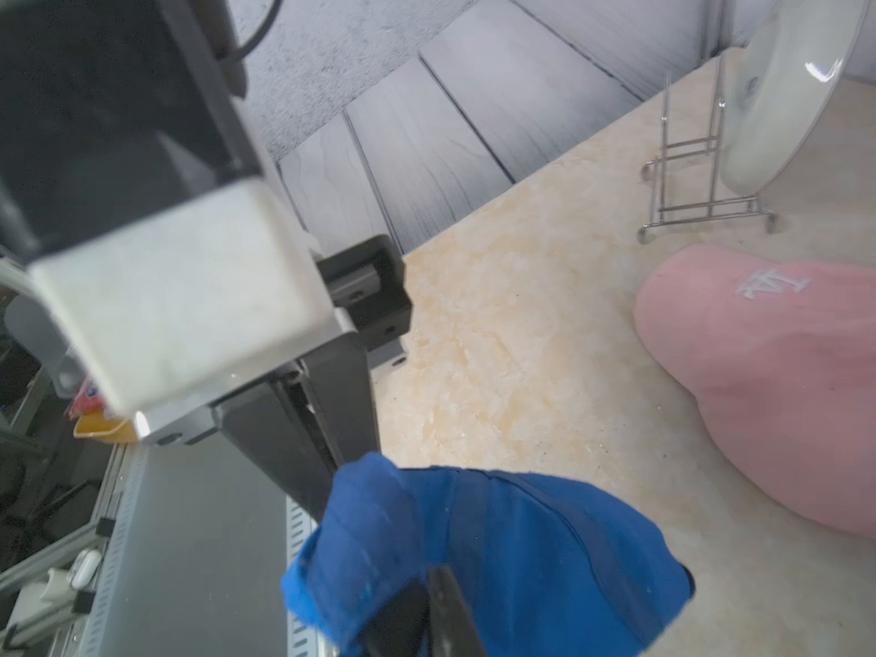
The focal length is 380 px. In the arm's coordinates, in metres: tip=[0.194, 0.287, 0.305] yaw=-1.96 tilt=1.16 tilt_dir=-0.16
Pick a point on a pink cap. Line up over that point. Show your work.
Pink cap: pixel (812, 354)
Going straight down, the gripper lands at: (578, 638)
Gap right in the picture ≈ 0.194 m
Gap up in the picture ≈ 0.140 m
Picture right, in the arm's axes = (cos(yaw), sin(yaw)) = (cos(-1.96), sin(-1.96)) = (-0.379, -0.925)
Picture up, in the arm's axes = (-sin(yaw), cos(yaw)) = (0.925, -0.379)
Move = gap right × picture right + gap up × picture up = 0.194 × (-0.379, -0.925) + 0.140 × (0.925, -0.379) = (0.056, -0.233) m
New position = tip + move = (0.194, 0.287) + (0.056, -0.233) = (0.250, 0.054) m
Length of the move = √(0.056² + (-0.233)²) = 0.240 m
Lined up already (within 0.02 m)? 0.240 ≥ 0.02, so no
